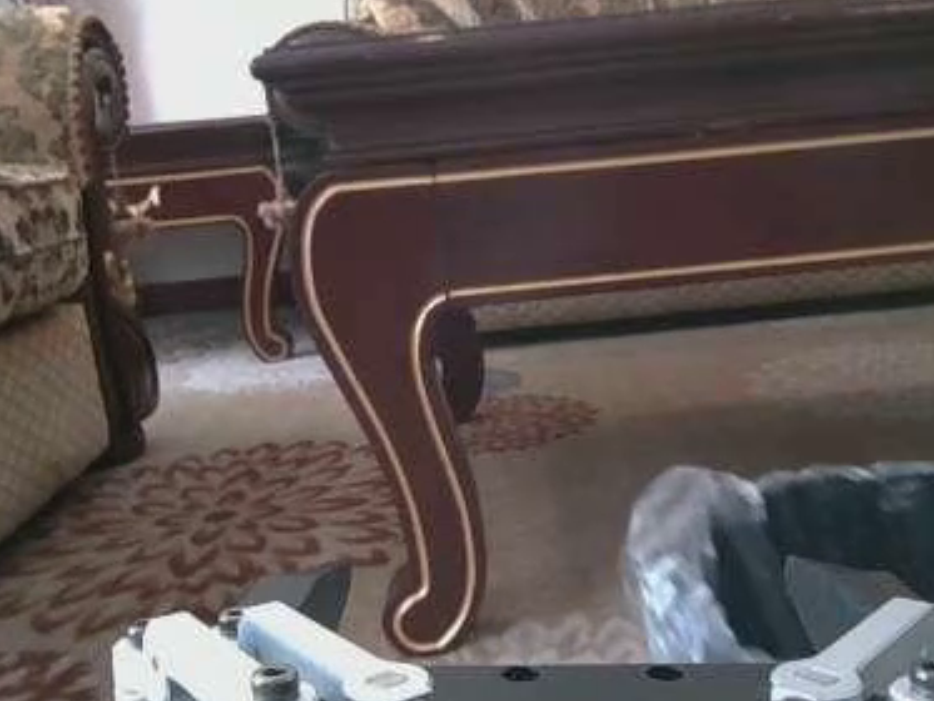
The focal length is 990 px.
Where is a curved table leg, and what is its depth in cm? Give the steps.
Location: (379, 321)
Opposite edges: (351, 183), (460, 636)
Apparent size = √((460 - 351)² + (636 - 183)²) = 466 px
Actual size ≈ 39.8 cm
Depth = focal length × actual size / apparent size = 990 × 39.8 / 466 = 84.6 cm
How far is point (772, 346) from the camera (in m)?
1.824
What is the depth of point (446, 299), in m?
0.796
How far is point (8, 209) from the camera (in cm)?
104.7
